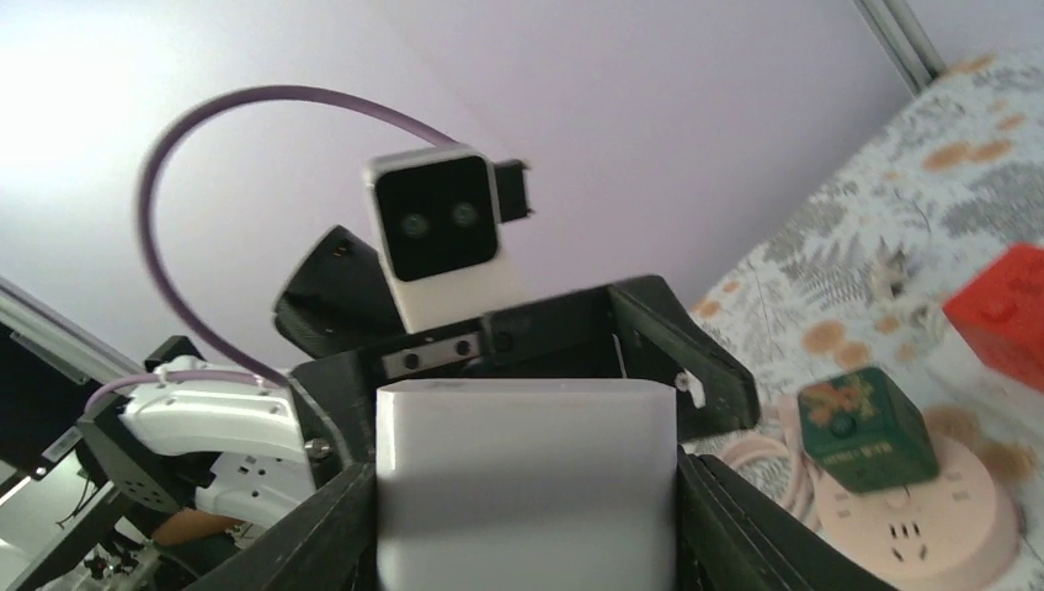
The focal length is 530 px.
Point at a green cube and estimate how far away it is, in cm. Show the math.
Pixel: (861, 431)
Edges: (845, 374), (882, 490)
Span in pixels = √((882 - 845)² + (490 - 374)²) = 122 px
True span ≈ 7.5 cm
Depth = focal length × true span / span in pixels = 530 × 7.5 / 122 = 32.6 cm
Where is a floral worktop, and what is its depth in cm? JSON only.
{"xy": [986, 186], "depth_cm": 47.7}
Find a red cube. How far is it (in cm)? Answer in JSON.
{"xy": [1016, 296], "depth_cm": 29.8}
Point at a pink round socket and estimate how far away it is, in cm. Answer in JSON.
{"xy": [936, 523], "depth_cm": 30.9}
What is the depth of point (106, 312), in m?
0.678
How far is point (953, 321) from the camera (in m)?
0.327
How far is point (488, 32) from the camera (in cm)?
61.8
